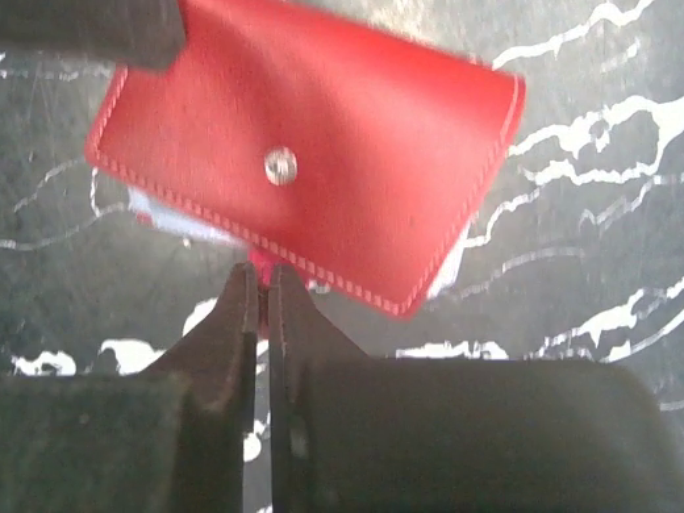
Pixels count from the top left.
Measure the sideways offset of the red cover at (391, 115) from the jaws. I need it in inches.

1.3 inches to the right.

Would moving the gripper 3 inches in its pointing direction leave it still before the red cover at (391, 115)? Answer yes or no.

No.

